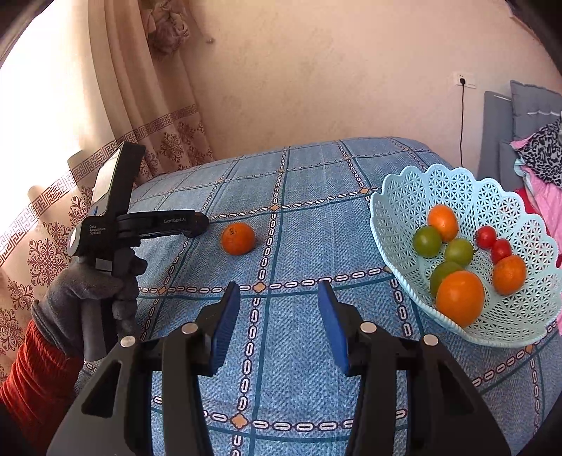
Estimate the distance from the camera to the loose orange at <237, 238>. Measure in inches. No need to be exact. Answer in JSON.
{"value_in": 9}
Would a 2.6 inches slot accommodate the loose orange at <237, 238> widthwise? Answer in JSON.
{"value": true}
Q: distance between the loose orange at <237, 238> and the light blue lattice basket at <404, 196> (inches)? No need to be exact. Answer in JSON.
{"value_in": 7}
